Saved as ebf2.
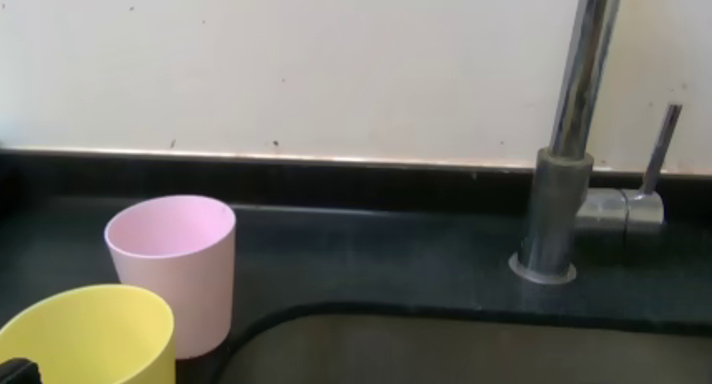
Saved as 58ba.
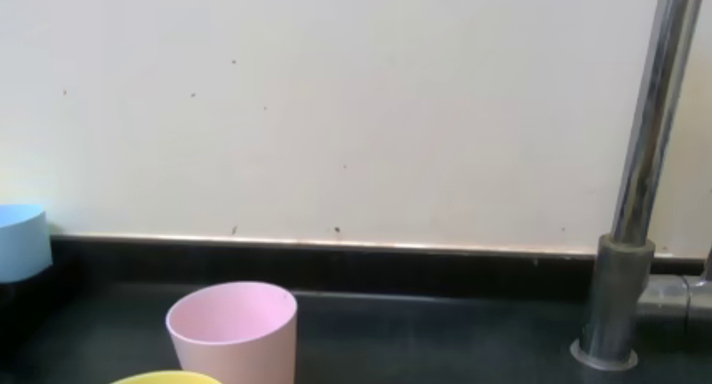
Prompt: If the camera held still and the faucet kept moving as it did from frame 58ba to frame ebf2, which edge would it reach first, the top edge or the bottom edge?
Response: the top edge

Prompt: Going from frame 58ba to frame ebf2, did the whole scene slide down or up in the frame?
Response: up

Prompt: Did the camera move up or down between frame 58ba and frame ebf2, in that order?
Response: down

